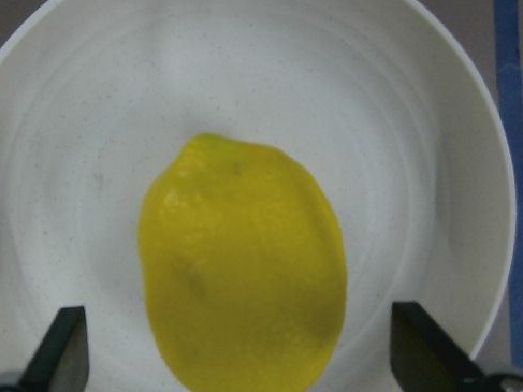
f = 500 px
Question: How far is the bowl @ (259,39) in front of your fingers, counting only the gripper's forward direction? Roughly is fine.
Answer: 3 cm

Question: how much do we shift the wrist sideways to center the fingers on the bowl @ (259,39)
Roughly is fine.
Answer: 1 cm right

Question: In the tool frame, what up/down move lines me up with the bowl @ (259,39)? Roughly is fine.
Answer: 9 cm up

